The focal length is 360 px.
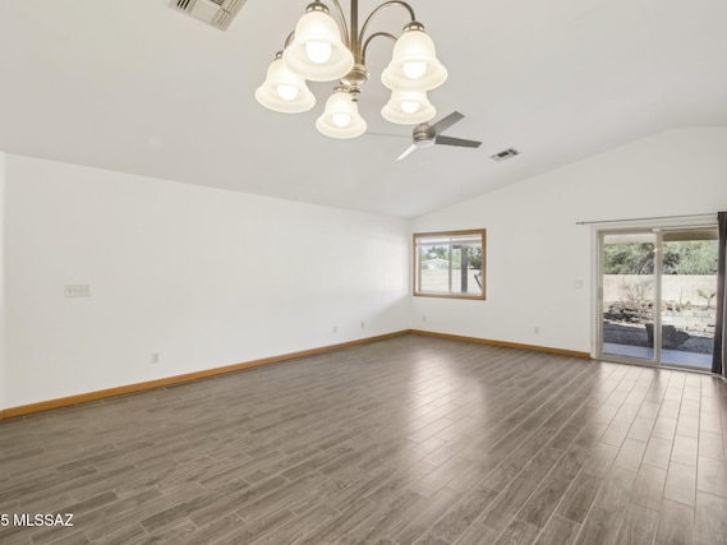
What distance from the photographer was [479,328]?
7095 mm

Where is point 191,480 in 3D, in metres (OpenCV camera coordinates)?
(-1.19, 1.44, 2.52)

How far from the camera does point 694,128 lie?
4938 mm

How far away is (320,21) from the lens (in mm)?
1421

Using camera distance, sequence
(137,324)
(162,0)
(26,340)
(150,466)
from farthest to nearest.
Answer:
(137,324) > (26,340) > (150,466) > (162,0)

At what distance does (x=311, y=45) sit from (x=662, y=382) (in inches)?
223

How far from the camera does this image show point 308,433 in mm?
3239

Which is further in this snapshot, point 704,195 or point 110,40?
point 704,195

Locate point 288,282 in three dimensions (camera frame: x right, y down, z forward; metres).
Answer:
(-1.22, 0.17, 5.89)

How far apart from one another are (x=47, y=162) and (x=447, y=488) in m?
4.80

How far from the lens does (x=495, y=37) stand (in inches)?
110

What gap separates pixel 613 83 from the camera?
3599 mm

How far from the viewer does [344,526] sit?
2.05m

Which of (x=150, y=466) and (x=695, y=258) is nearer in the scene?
(x=150, y=466)

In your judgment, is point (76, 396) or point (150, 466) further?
point (76, 396)

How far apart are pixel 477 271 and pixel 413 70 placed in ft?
20.0

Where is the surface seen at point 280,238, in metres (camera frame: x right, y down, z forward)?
(-1.32, -0.55, 5.79)

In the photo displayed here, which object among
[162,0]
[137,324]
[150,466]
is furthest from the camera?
[137,324]

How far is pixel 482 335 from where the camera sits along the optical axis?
23.1 ft

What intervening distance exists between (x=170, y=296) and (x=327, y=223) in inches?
113

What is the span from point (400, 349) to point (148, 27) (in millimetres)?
5635

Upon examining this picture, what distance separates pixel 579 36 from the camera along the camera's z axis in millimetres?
2854

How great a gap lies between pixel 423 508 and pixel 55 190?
455 cm
